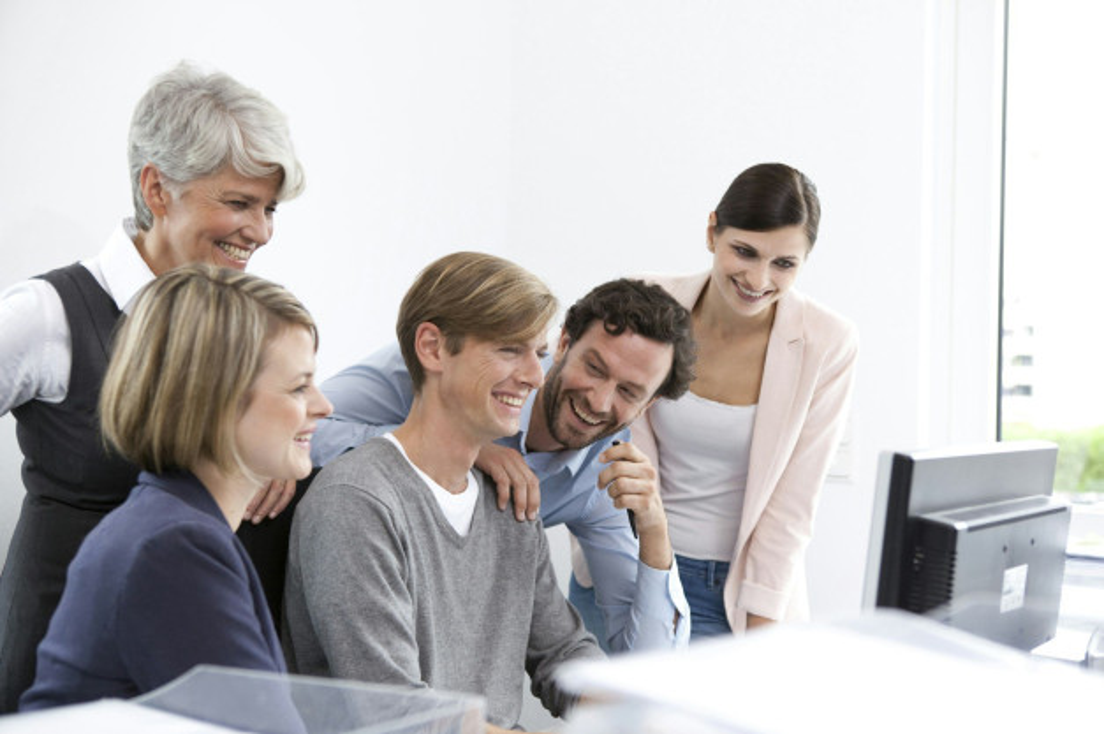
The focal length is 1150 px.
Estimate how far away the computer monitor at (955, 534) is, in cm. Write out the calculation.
Edges: (1021, 442), (1021, 650)
Physical size ≈ 21.7 cm
Size in the image = 650 - 442 = 208 px
Distance from the camera = focal length · physical size / size in the image = 1150 · 21.7 / 208 = 120.0 cm
